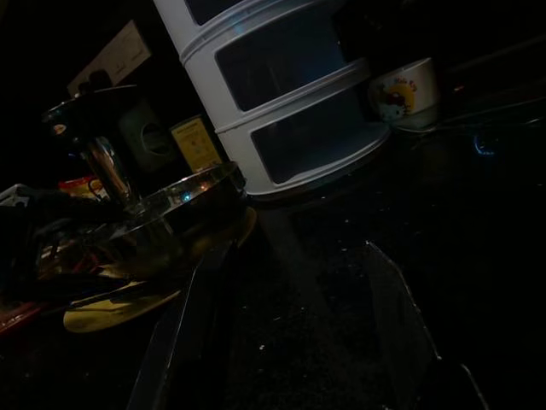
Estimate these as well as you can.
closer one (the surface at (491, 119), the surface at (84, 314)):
surface at (84, 314)
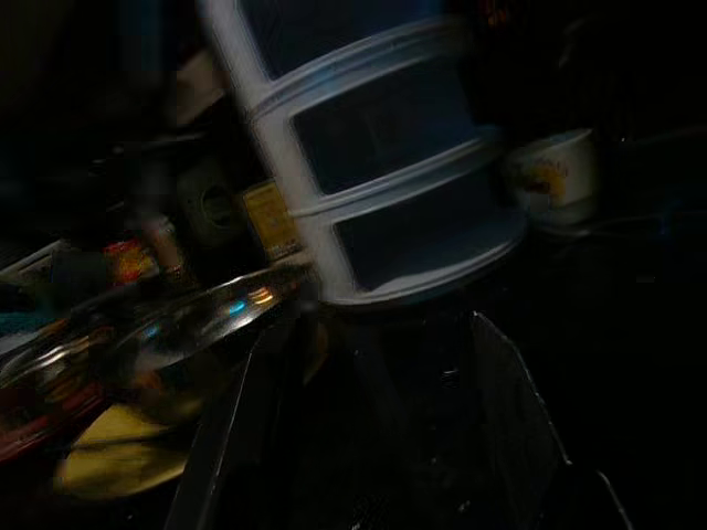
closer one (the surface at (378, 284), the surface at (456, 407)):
surface at (456, 407)
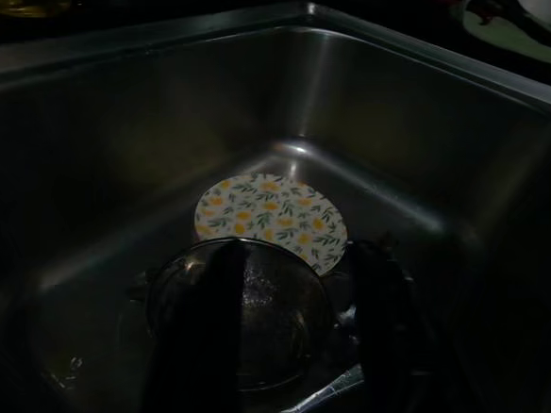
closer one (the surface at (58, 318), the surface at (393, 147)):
surface at (58, 318)
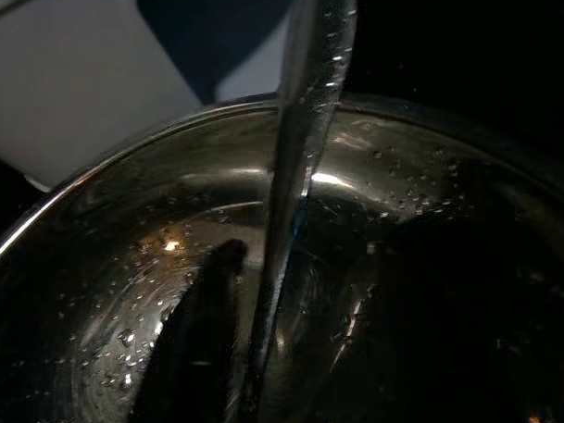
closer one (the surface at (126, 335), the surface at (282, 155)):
surface at (282, 155)
